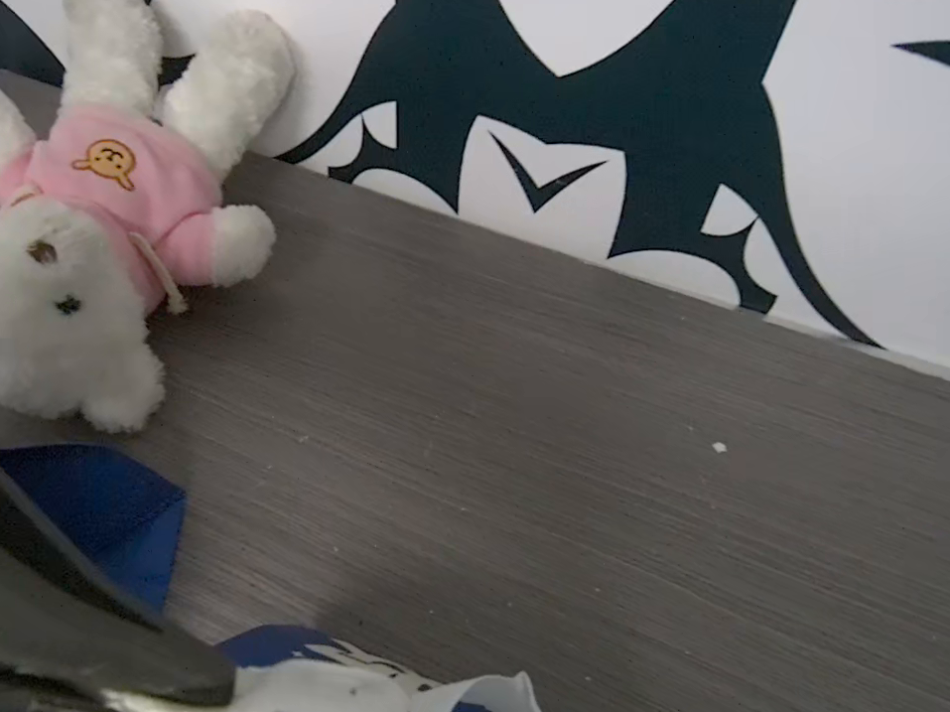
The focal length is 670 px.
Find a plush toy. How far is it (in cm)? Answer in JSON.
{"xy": [113, 223], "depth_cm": 41.9}
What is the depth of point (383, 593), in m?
0.38
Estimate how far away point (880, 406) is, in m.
0.42
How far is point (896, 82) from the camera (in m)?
0.34
